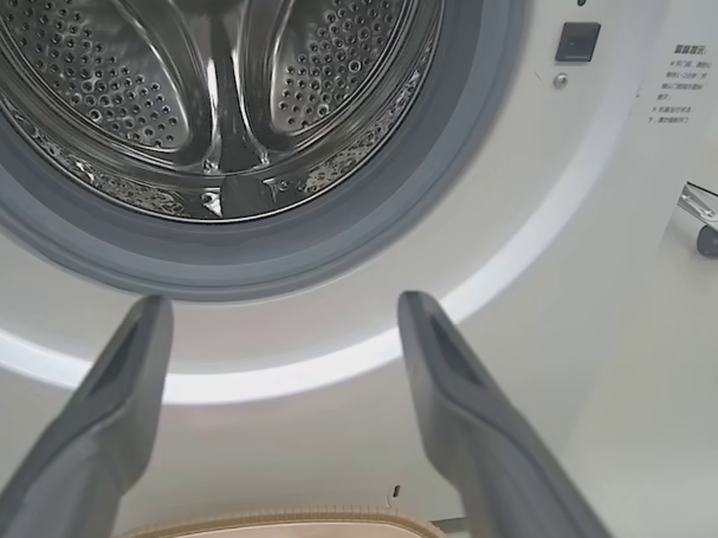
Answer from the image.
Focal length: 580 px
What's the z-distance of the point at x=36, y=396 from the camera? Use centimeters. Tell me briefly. From where the picture was taken, the point at x=36, y=396 is about 32.4 centimeters away.
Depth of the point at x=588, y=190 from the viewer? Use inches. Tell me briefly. The point at x=588, y=190 lies at roughly 13.4 inches from the camera.
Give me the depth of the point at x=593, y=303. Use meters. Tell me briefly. Seen from the camera, the point at x=593, y=303 lies at a depth of 0.389 meters.
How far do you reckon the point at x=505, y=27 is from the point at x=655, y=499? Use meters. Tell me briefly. Taking depth into account, the point at x=505, y=27 and the point at x=655, y=499 are 0.553 meters apart.
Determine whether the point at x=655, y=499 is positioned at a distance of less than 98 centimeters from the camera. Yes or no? yes
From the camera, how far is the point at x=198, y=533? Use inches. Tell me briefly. The distance from the camera to the point at x=198, y=533 is 13.2 inches.
